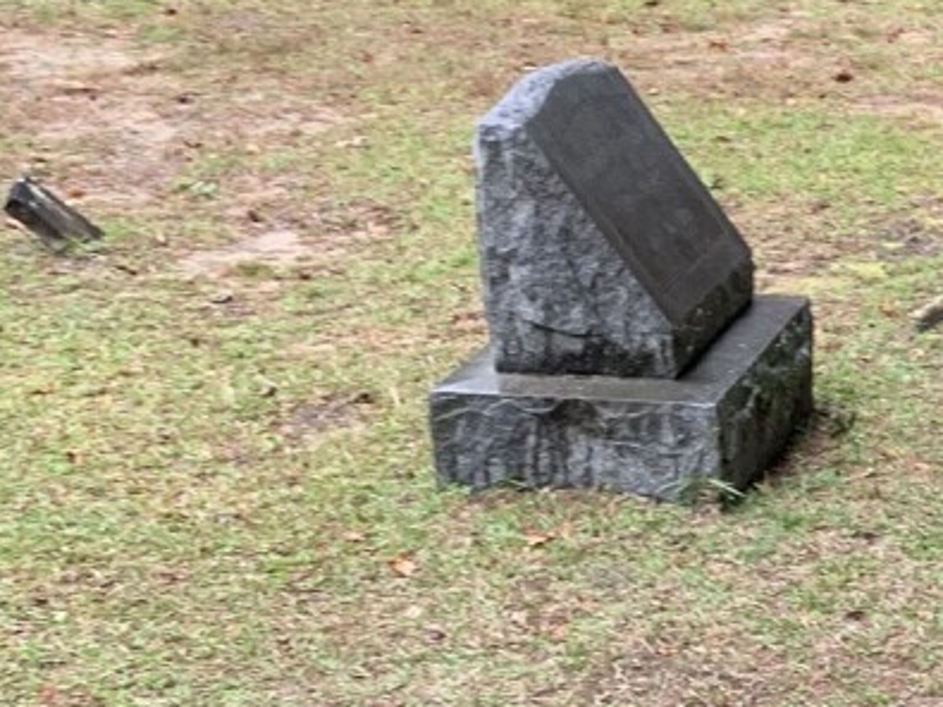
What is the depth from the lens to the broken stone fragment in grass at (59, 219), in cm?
762.9
